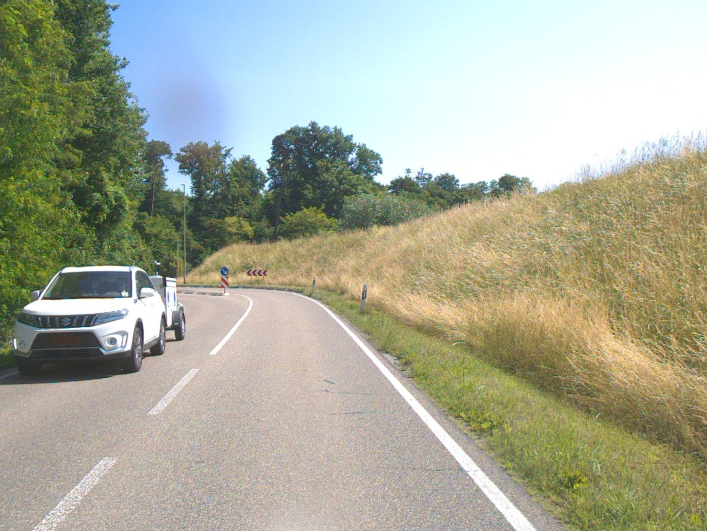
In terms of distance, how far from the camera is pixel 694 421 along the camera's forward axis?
279 inches

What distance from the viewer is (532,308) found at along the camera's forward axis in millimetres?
12203

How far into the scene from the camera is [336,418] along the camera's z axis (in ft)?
25.6

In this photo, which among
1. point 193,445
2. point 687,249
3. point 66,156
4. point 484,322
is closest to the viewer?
point 193,445

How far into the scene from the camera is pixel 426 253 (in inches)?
1351

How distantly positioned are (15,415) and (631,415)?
6483 millimetres

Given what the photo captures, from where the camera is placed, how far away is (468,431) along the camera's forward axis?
725 cm

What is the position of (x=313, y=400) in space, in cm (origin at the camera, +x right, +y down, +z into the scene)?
(-47, 151, 892)

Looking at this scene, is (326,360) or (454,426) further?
(326,360)

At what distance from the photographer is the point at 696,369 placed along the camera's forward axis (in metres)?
8.62

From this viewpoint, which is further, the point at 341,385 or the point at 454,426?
the point at 341,385

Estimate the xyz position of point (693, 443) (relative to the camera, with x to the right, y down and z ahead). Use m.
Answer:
(2.99, 1.49, 6.82)

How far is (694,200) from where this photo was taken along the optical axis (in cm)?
1596

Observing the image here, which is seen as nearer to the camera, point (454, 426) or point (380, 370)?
point (454, 426)

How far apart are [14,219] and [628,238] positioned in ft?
51.7

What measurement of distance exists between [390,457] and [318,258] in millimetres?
58540

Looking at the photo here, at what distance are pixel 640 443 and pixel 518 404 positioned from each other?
1371 mm

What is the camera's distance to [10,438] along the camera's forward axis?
688 cm

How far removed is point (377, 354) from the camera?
1358 centimetres

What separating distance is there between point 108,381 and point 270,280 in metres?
56.1

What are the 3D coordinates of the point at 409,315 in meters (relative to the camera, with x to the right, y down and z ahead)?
(1.52, 1.31, 20.88)

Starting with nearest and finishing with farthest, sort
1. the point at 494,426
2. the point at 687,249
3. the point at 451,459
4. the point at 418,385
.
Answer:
the point at 451,459, the point at 494,426, the point at 418,385, the point at 687,249

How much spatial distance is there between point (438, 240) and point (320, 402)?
2548 cm
